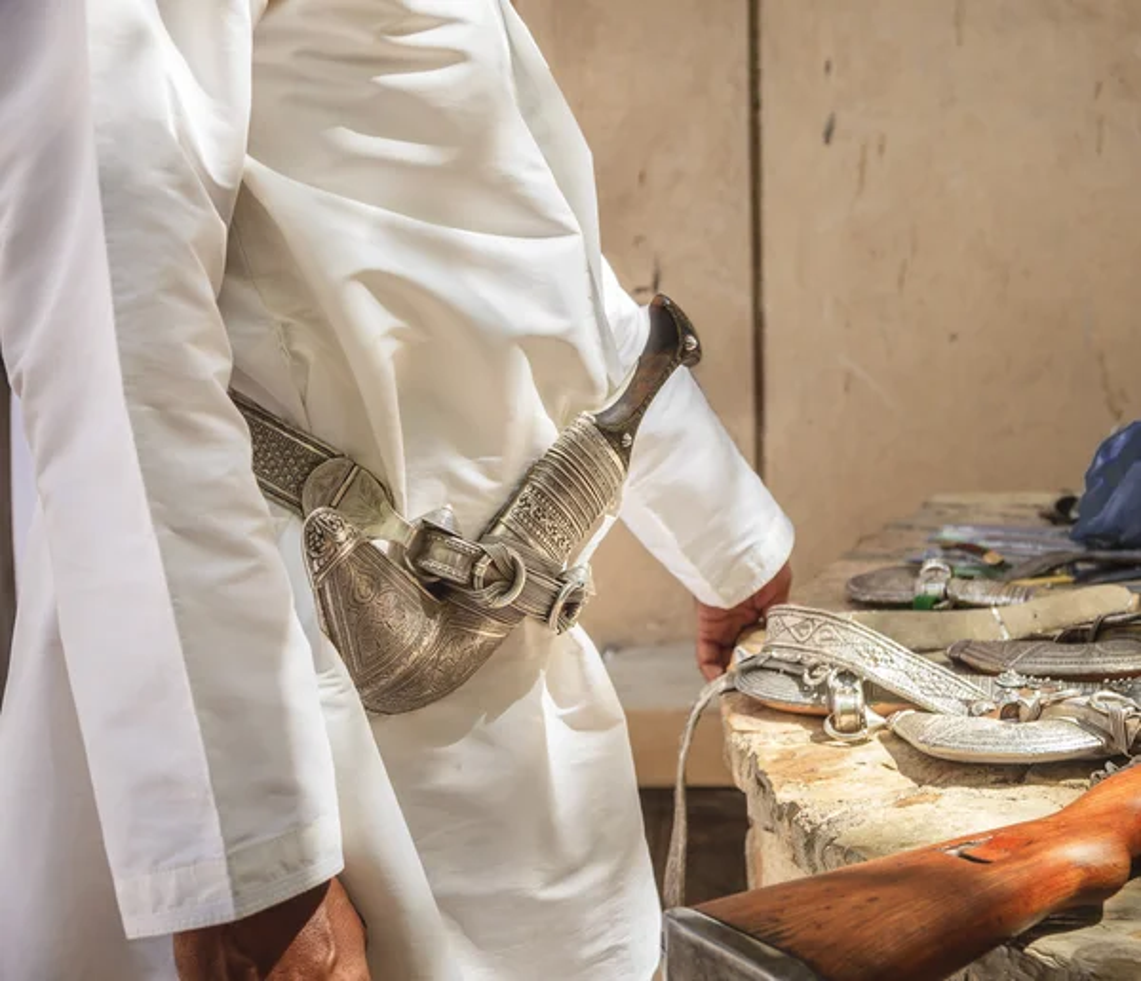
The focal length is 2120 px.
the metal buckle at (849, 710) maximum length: 0.05m
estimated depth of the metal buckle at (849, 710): 1.47m
